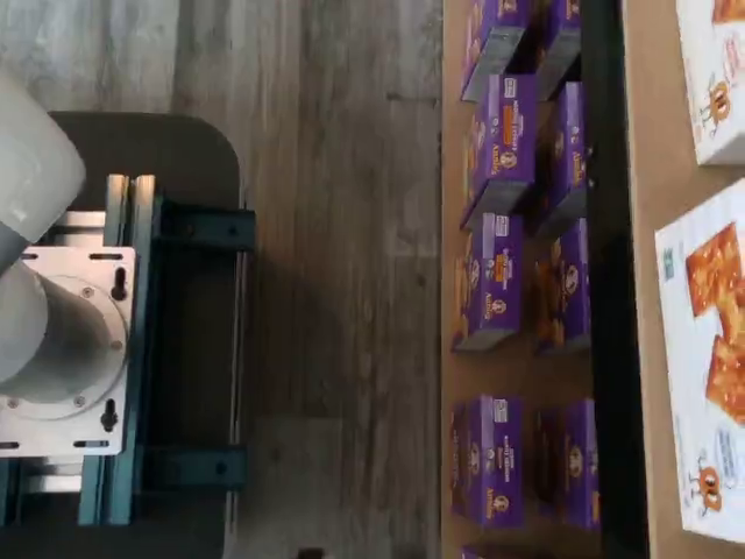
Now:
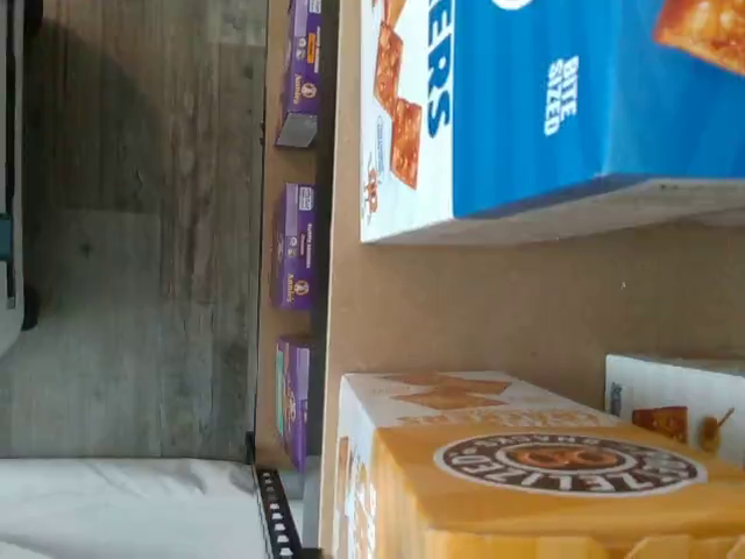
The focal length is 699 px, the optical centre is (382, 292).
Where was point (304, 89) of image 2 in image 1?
[494, 306]
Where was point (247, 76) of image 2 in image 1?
[419, 284]
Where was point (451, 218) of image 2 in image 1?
out of view
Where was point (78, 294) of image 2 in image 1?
[267, 499]
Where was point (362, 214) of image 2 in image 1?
[686, 503]
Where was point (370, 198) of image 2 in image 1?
[705, 494]
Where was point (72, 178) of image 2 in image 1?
[265, 387]
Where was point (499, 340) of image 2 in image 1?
out of view
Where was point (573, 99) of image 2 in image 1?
out of view
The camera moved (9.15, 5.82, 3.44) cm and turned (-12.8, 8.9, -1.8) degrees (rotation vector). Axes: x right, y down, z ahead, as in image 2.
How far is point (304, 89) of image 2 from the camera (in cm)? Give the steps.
Match in image 1: (494, 306)
Lens distortion: small
With the camera's turn undone = (494, 306) rotated by (12.8, -8.9, 1.8) degrees = (387, 150)
Shift in x = 387 − 304 = 83 px
Pixels from centre = 387 − 382 = 5 px
Depth = (focal length × move right − pixels from centre × move ahead) / shift = (699 × 9.15 − 5 × 3.44) / 83 = (6395.85 − 17.2) / 83 = 6378.65 / 83 = 76.9 cm
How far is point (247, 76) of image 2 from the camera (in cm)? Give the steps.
Match in image 1: (419, 284)
Lens distortion: small
With the camera's turn undone = (419, 284) rotated by (12.8, -8.9, 1.8) degrees = (312, 124)
Shift in x = 312 − 247 = 65 px
Pixels from centre = 312 − 382 = -70 px
Depth = (focal length × move right − pixels from centre × move ahead) / shift = (699 × 9.15 − (-70) × 3.44) / 65 = (6395.85 − (-240.8)) / 65 = 6636.65 / 65 = 102.1 cm
